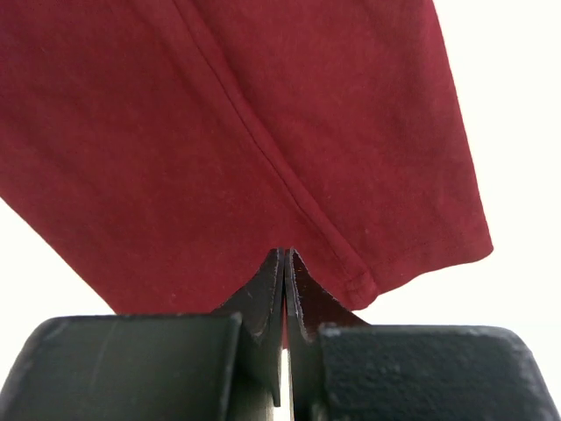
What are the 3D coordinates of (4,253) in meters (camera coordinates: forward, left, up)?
(0.171, 0.142, -0.019)

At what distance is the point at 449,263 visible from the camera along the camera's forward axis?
208 mm

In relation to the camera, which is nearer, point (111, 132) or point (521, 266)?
point (111, 132)

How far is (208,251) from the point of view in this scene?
0.592 feet

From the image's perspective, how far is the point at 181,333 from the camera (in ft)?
0.108

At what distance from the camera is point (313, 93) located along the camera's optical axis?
6.31 inches

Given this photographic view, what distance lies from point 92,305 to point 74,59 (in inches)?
5.00

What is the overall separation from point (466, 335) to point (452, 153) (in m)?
0.170

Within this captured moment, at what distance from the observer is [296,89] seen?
0.159 m

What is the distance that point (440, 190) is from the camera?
189mm

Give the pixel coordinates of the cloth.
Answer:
[220, 132]

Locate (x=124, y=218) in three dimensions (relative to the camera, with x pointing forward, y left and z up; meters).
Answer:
(0.166, 0.079, -0.001)

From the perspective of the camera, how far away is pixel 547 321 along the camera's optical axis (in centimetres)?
26.3

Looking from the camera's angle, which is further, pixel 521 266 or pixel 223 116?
pixel 521 266

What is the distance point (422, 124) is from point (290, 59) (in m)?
0.073

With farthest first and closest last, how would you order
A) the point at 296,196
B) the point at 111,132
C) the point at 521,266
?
the point at 521,266 → the point at 296,196 → the point at 111,132

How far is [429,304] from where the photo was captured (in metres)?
0.234

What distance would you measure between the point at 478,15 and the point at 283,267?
0.504ft
